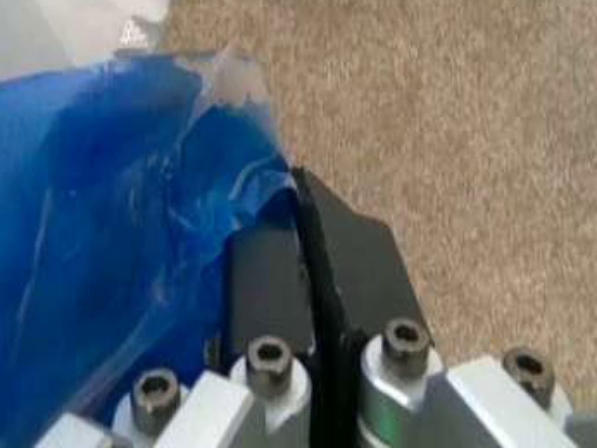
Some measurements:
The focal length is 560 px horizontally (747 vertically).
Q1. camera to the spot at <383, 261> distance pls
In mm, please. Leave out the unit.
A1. 110

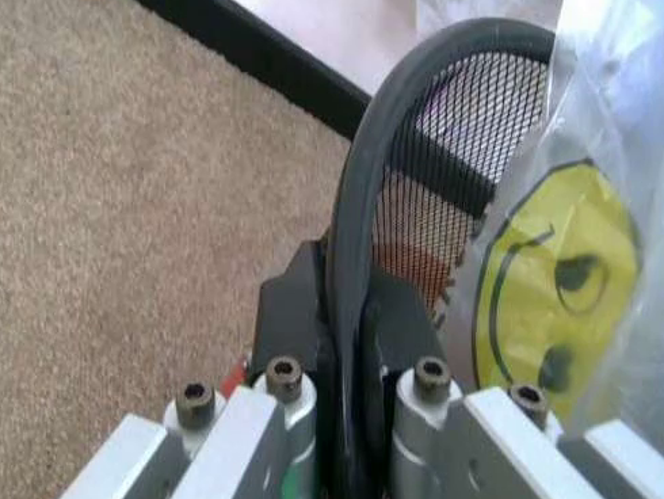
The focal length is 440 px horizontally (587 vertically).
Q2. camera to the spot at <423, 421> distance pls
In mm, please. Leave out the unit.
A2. 86

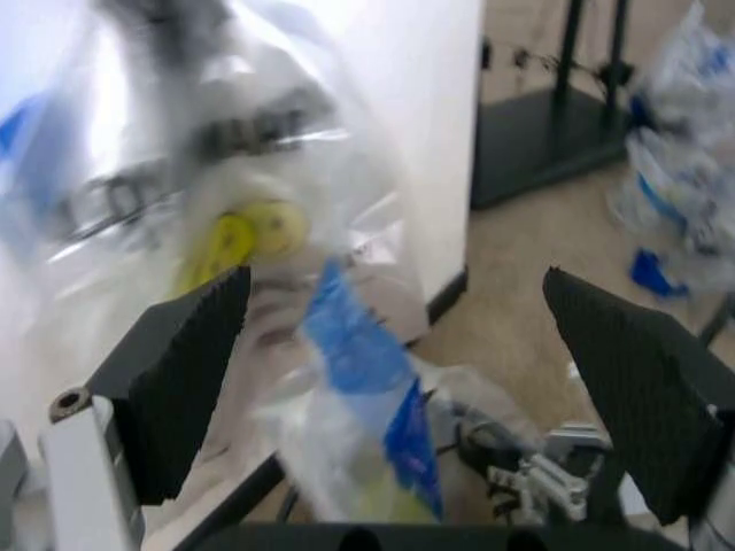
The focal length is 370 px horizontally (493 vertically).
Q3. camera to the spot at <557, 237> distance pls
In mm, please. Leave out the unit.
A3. 970

